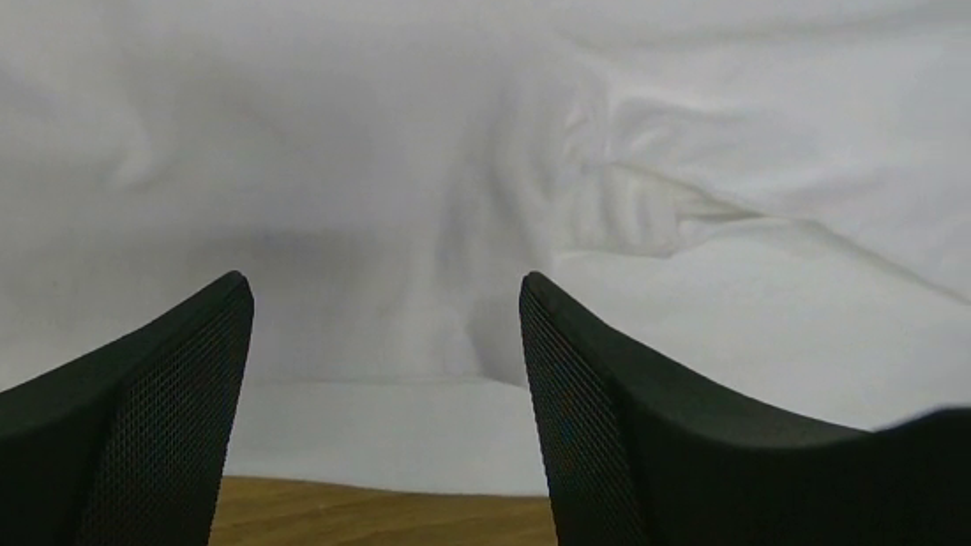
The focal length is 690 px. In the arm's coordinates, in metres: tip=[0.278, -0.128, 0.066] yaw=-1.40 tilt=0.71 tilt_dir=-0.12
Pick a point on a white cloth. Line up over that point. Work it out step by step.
White cloth: at (383, 43)
Spot straight below the gripper: (343, 228)
Gap right in the image ≈ 0.012 m
Gap up in the image ≈ 0.053 m
Image right, in the arm's axes = (cos(yaw), sin(yaw)) = (cos(-1.40), sin(-1.40)) = (0.170, -0.985)
Image up, in the arm's axes = (-sin(yaw), cos(yaw)) = (0.985, 0.170)
Move = gap right × image right + gap up × image up = 0.012 × (0.170, -0.985) + 0.053 × (0.985, 0.170) = (0.054, -0.003) m
Goal = tip + move = (0.278, -0.128) + (0.054, -0.003) = (0.332, -0.131) m
Length of the move = √(0.054² + (-0.003)²) = 0.054 m
Lined up before the move (within 0.02 m)? 0.054 ≥ 0.02, so no
